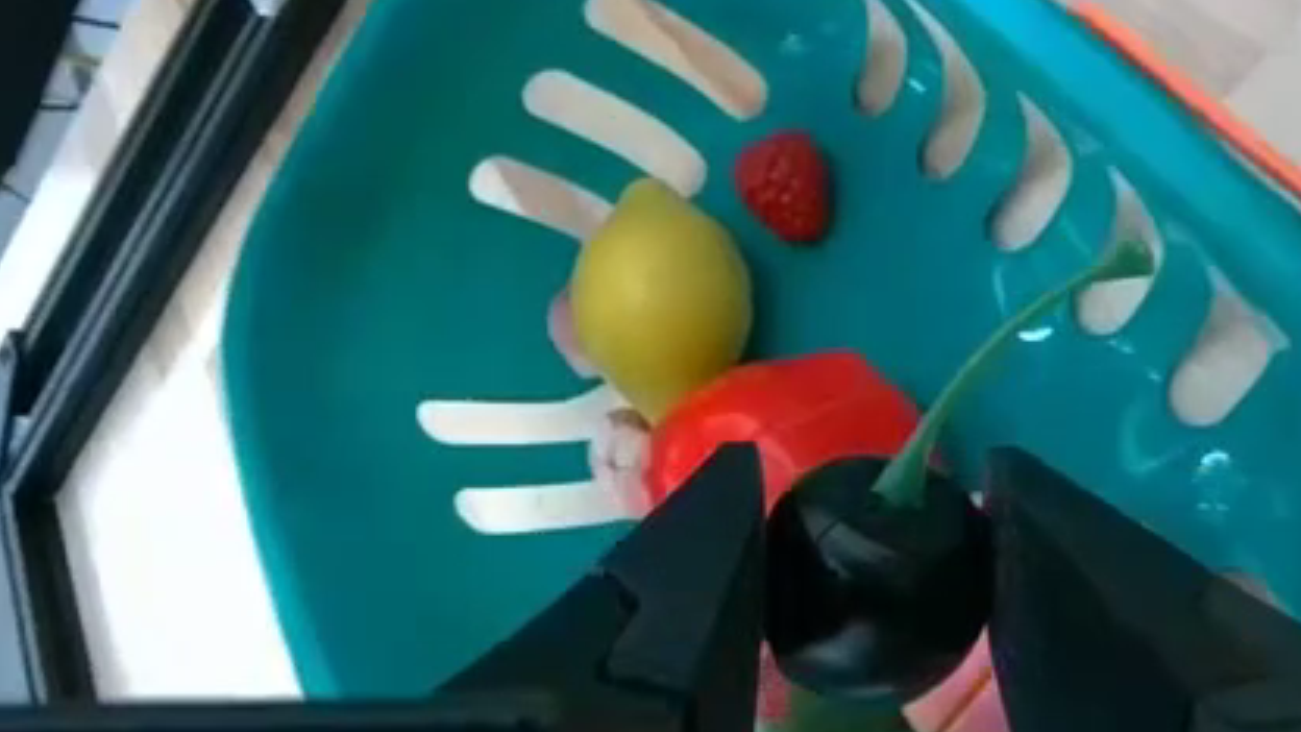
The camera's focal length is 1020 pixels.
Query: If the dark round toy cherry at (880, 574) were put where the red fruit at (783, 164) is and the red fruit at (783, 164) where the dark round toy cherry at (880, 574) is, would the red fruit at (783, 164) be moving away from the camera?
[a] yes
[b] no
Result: b
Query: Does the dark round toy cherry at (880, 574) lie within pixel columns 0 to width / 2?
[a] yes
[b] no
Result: b
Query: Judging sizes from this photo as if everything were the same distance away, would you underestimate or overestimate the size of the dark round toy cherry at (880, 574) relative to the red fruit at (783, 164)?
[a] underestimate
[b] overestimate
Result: b
